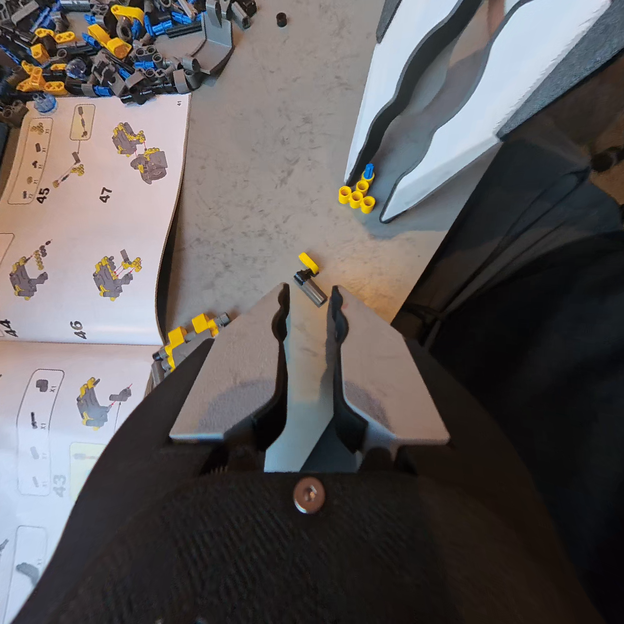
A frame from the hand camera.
(1) Where along the depth axis is the small pin assembly @ x=305, y=277, counting from the camera? Reply in plain English.
Solution: 16 cm or so.
(2) quick q: the yellow multi-hole connector @ x=356, y=196 under 23 cm from the cam? Yes or no?
Solution: yes
(3) How far is the open instruction booklet @ x=101, y=219 from where the picture was taken? Reply in plain English.
Solution: It's 17 cm away.
(4) Say whether the point at x=60, y=184 sits closer to the lens than the grey-and-yellow sub-build @ x=189, y=337 does. Yes or no?
Solution: no
